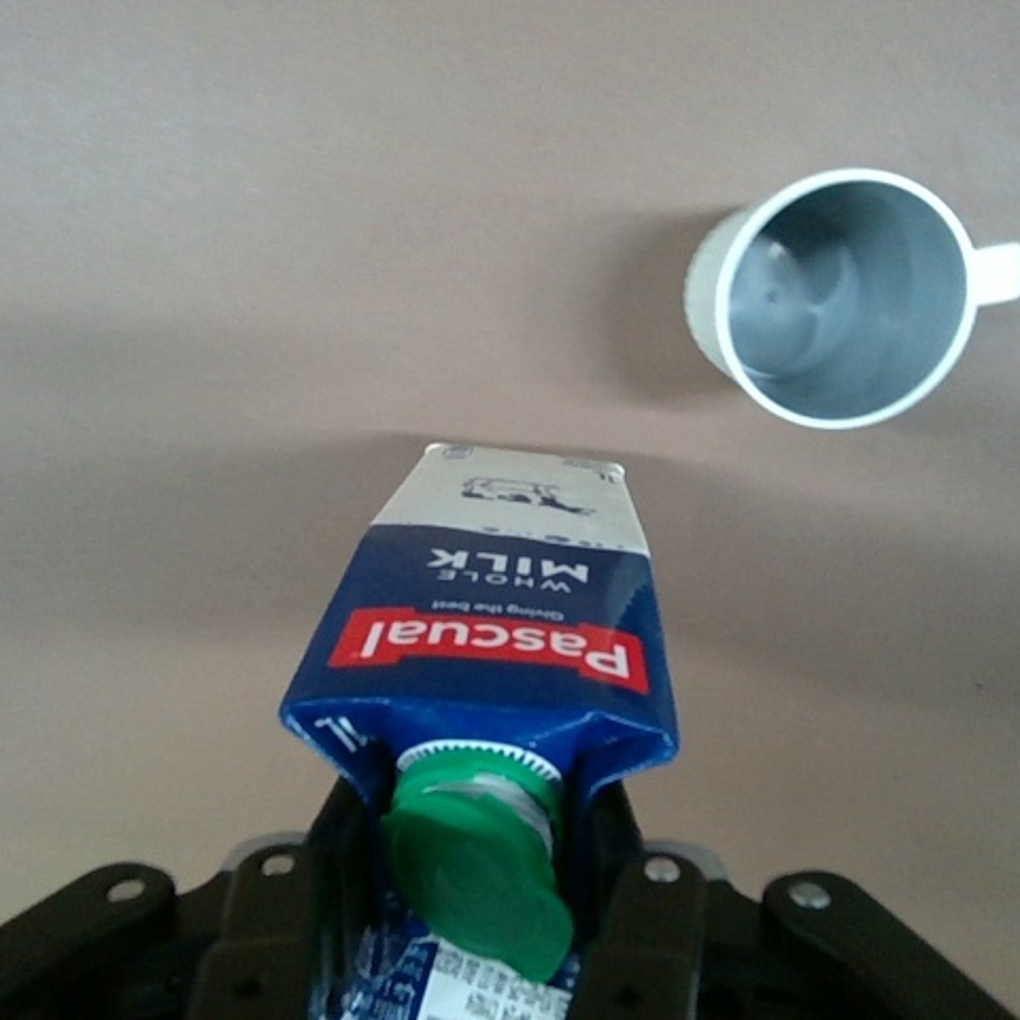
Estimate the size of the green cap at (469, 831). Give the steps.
Actual size ≈ 3.4 cm
Edges: (457, 749), (489, 960)
Size in the image = √((489 − 457)² + (960 − 749)²) = 213 px
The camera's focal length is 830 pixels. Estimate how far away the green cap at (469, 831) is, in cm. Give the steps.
Depth = focal length × actual size ÷ size in the image = 830 × 3.4 ÷ 213 = 13.2 cm
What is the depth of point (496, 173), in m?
0.346
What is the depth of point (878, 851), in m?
0.437
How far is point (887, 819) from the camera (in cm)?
43.1
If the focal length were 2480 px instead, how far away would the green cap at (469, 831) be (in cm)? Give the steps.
Depth = focal length × actual size ÷ size in the image = 2480 × 3.4 ÷ 213 = 39.6 cm
